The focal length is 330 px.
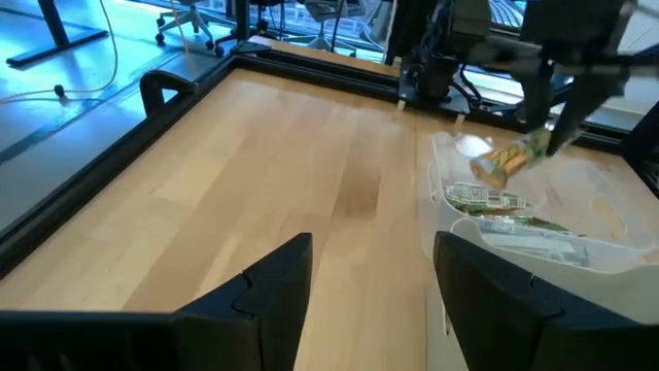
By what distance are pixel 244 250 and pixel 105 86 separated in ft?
7.668

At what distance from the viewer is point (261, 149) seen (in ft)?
1.453

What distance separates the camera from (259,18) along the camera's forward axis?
95.91 inches

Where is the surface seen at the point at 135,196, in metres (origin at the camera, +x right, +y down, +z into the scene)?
(-0.208, 0.008, 0.349)

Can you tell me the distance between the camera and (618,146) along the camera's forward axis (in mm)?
585

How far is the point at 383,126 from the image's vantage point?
0.540 m

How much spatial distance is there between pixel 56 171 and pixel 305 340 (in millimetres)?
1752

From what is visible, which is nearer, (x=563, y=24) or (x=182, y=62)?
(x=563, y=24)

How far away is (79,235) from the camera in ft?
0.998

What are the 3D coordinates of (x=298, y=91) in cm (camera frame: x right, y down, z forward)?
(-6.0, -17.0, 58.2)

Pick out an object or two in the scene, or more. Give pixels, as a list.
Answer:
- clear bin (440, 197)

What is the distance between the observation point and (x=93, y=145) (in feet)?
5.461

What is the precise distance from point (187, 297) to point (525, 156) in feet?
1.035

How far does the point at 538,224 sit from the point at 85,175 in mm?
491

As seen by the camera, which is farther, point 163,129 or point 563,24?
point 163,129

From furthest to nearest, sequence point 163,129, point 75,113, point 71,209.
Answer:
1. point 75,113
2. point 163,129
3. point 71,209

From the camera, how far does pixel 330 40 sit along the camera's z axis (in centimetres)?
264.8

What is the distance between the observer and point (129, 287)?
0.905 ft
